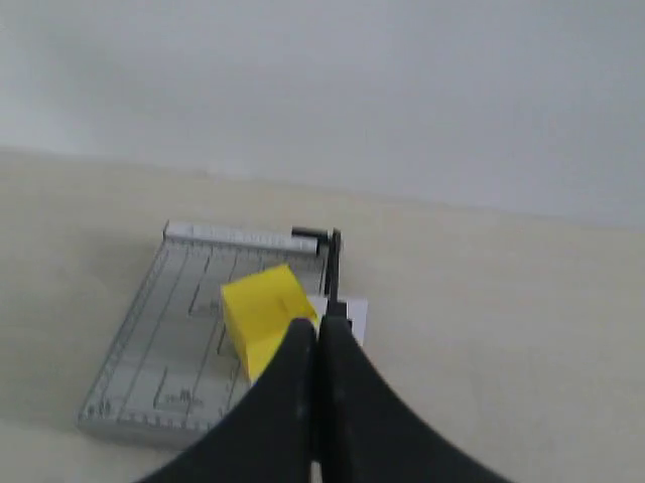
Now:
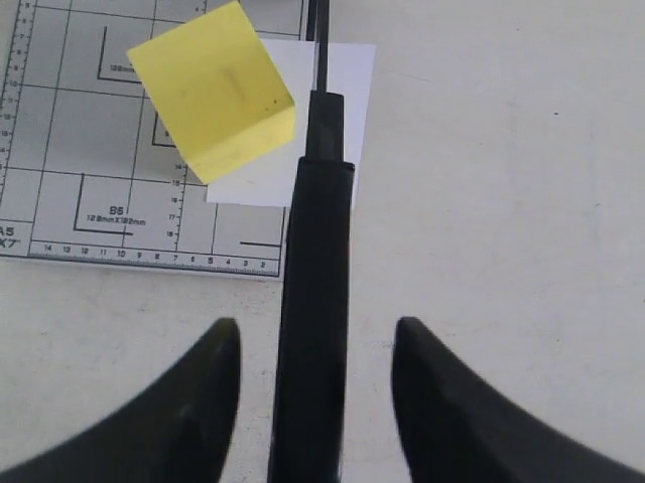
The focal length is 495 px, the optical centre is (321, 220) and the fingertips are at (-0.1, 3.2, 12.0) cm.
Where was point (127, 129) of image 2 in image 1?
[202, 342]
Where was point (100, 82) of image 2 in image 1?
[189, 316]
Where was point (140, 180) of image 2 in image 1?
[205, 375]
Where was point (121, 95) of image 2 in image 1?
[201, 323]
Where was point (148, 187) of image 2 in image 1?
[210, 379]
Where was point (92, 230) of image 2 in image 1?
[165, 407]
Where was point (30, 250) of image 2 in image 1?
[119, 417]
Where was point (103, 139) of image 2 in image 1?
[185, 348]
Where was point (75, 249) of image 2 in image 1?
[151, 418]
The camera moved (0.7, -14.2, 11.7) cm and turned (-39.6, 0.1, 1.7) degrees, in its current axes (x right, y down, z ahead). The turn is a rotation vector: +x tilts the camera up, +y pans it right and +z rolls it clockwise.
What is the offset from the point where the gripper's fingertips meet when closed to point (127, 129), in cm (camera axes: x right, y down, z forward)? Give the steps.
Same point in image 1: (202, 342)
Lens distortion: small
With the camera's turn undone = (202, 342) rotated by (39.6, -0.1, -1.7) degrees = (190, -15)
Disparity in y = -15 - 129 = -144 px
Pixels from centre = -15 - 220 = -235 px
Depth = (focal length * move down - pixels from centre * move ahead) / disparity = (495 * (-14.2) - (-235) * 11.7) / (-144) = (-7029 - (-2749.5)) / (-144) = -4279.5 / (-144) = 29.7 cm
Right of the camera: about -11.5 cm
Down from the camera: about -5.4 cm
From the fingertips = (right, down, depth) - fingertips = (-11.5, -5.4, 29.7) - (-0.1, 3.2, 12.0) = (-11.4, -8.6, 17.7) cm
Between the fingers? no
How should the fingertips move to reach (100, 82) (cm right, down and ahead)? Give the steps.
Same point in image 1: (189, 316)
Lens distortion: small
With the camera's turn undone = (189, 316) rotated by (39.6, -0.1, -1.7) degrees = (170, -45)
Disparity in y = -45 - 82 = -127 px
Pixels from centre = -45 - 220 = -265 px
Depth = (focal length * move down - pixels from centre * move ahead) / disparity = (495 * (-14.2) - (-265) * 11.7) / (-127) = (-7029 - (-3100.5)) / (-127) = -3928.5 / (-127) = 30.9 cm
Right of the camera: about -13.6 cm
Down from the camera: about -8.5 cm
From the fingertips = (right, down, depth) - fingertips = (-13.6, -8.5, 30.9) - (-0.1, 3.2, 12.0) = (-13.5, -11.7, 18.9) cm
Between the fingers? no
